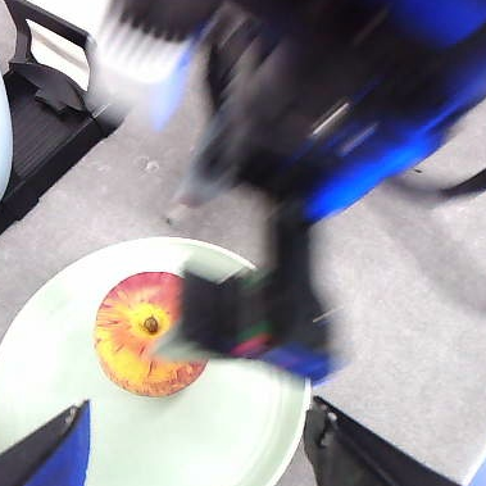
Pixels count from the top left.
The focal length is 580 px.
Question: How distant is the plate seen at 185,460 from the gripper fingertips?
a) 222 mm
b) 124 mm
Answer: a

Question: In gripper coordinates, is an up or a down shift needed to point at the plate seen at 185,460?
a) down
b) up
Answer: a

